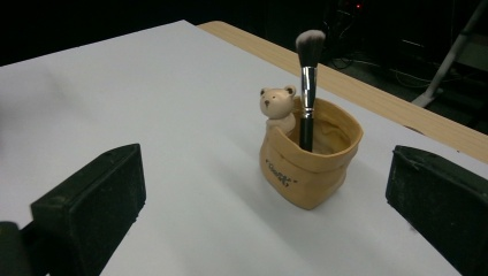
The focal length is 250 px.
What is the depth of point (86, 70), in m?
0.432
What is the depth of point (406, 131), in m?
0.306
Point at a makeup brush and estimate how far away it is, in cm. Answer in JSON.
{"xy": [311, 38], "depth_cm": 21.4}
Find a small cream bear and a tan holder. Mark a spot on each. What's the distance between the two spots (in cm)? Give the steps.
Small cream bear: pixel (276, 105), depth ≈ 19.5 cm
Tan holder: pixel (305, 175), depth ≈ 20.1 cm
Gap in the image plane ≈ 6.0 cm
Depth gap = 20.1 - 19.5 = 0.6 cm
Total distance = sqrt(gap in the image plane^2 + depth gap^2) = sqrt(6.0^2 + 0.6^2) = 6.0 cm
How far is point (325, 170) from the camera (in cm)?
19.3
